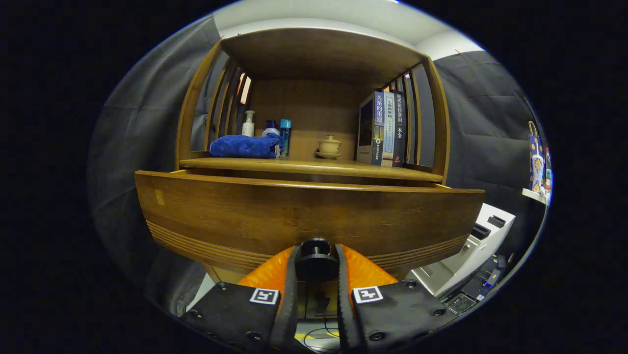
Out of the drawer at (304, 216) and the cabinet at (314, 98), the one further from the camera is the cabinet.
Out of the countertop at (309, 167) and the point at (213, 113), closest to the camera is the countertop at (309, 167).
The range from the camera to the lidded cup at (329, 146) is 566 millimeters.
The countertop at (309, 167) and the lidded cup at (329, 146) are 345 millimeters apart.
